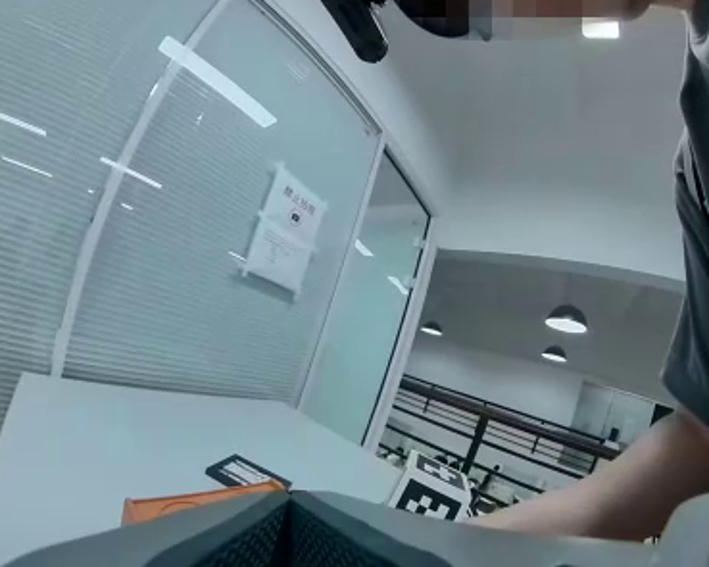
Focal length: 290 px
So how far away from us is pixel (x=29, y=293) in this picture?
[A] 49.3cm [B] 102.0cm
[A]
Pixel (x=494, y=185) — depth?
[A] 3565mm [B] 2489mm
[B]
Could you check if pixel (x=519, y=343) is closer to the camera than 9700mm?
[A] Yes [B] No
[A]
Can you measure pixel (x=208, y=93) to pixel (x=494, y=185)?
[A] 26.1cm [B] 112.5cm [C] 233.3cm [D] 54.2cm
[C]
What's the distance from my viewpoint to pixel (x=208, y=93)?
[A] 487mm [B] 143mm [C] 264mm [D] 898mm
[D]
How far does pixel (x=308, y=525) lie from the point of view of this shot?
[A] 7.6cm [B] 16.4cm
[A]
